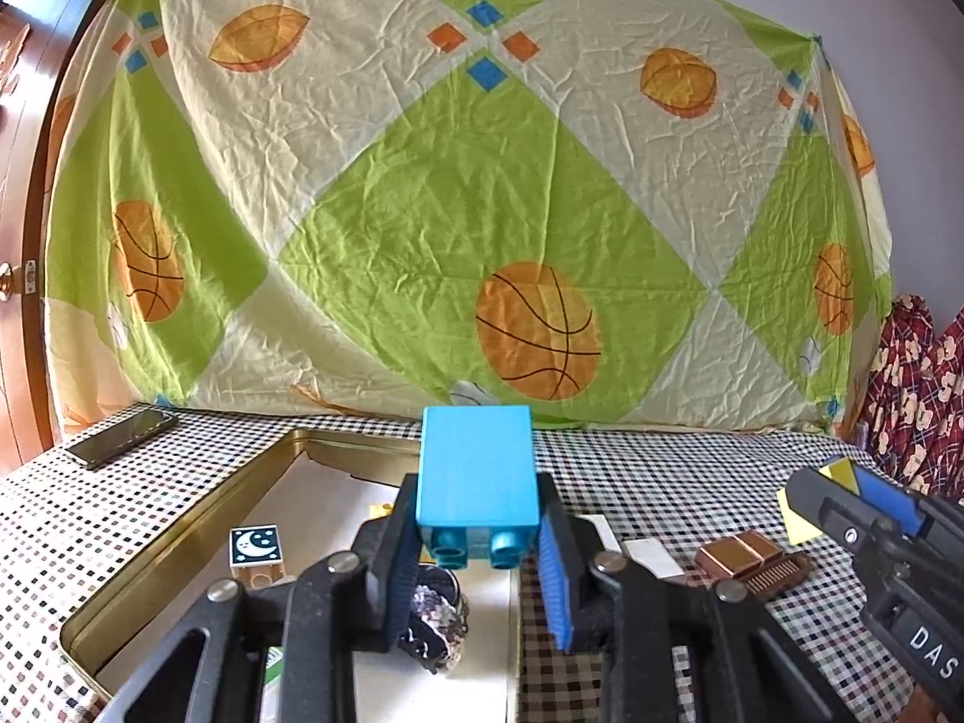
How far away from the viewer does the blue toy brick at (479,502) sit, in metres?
0.099 metres
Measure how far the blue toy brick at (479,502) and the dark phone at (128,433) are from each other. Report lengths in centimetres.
48.1 centimetres
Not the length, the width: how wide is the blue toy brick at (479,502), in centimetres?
3.0 centimetres
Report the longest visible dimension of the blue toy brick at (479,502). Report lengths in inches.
1.7 inches
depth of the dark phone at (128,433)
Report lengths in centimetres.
34.6 centimetres
